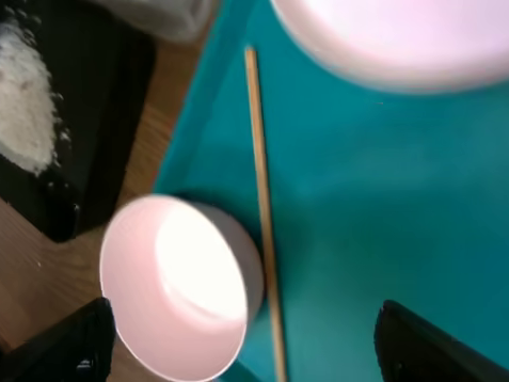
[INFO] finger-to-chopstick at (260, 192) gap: 14.1 cm.
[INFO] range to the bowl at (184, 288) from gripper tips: 18.9 cm.
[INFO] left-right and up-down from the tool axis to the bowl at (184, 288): 4.8 cm to the left, then 11.3 cm down.
